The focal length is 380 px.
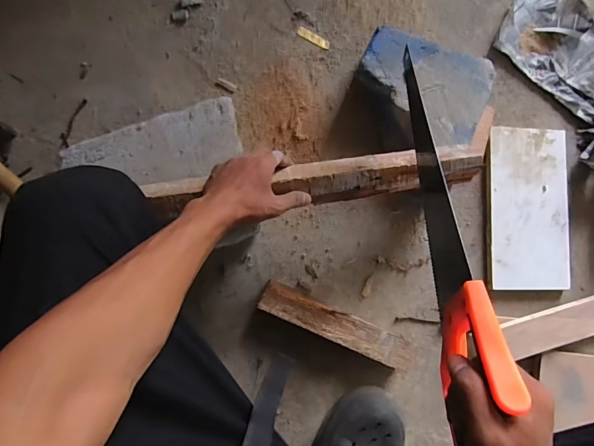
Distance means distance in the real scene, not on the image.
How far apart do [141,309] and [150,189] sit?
24.3cm

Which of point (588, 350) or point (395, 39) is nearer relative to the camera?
point (395, 39)

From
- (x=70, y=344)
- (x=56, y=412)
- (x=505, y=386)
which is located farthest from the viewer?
(x=505, y=386)

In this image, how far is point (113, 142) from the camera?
1.785 feet

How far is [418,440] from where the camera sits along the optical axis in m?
0.61

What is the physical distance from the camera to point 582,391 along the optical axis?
59.4 cm

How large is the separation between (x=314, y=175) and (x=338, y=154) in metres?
0.15

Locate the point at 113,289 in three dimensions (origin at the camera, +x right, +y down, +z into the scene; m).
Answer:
(-0.129, 0.047, 0.279)

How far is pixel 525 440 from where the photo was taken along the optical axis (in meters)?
0.26

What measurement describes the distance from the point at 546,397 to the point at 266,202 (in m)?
0.32

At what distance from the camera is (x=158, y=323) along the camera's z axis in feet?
0.97

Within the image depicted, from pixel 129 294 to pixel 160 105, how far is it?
1.386 ft

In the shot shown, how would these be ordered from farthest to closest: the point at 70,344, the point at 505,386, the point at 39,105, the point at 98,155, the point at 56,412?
the point at 39,105
the point at 98,155
the point at 505,386
the point at 70,344
the point at 56,412

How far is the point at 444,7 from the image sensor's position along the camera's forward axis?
0.66 meters

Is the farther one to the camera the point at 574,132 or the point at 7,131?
the point at 574,132

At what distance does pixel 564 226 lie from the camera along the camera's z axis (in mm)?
622

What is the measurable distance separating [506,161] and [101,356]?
63.2 centimetres

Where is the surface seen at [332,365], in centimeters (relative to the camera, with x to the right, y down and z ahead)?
(5.8, 22.9, 61.3)

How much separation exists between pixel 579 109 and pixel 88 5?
2.739 feet

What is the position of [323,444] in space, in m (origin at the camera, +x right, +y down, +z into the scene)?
(0.040, 0.321, 0.553)

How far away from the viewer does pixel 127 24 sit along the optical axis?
0.63m

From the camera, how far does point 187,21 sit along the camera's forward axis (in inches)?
24.96

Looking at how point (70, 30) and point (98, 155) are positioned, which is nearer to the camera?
point (98, 155)
